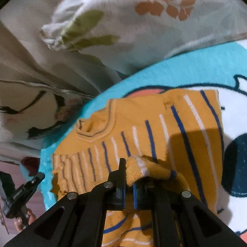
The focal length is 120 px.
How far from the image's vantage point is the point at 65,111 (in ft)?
1.02

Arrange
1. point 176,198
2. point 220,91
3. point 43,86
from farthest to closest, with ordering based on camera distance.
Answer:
point 43,86
point 220,91
point 176,198

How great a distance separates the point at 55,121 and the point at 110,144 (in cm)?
23.0

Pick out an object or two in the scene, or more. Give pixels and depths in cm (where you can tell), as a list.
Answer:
- teal blanket [166, 66]: 18.5 cm
- floral pillow [128, 28]
- orange sweater [147, 133]: 14.7 cm

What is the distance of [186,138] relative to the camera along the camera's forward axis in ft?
0.36

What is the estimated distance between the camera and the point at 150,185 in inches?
2.96

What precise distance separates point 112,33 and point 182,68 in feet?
0.41

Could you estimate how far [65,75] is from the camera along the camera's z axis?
0.26 metres

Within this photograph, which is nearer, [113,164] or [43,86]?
[113,164]

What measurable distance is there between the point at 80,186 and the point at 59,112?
0.679 feet

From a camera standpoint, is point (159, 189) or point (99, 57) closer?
point (159, 189)

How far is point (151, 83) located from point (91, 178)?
0.21 metres

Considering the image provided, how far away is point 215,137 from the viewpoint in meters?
0.09

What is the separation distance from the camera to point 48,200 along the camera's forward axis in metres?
0.36

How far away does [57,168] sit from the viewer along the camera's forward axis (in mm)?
285

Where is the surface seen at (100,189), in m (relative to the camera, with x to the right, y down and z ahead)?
(-0.017, 0.046, 0.072)

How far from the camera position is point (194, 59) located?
153 mm

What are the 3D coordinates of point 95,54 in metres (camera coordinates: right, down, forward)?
(-0.050, -0.126, 0.180)
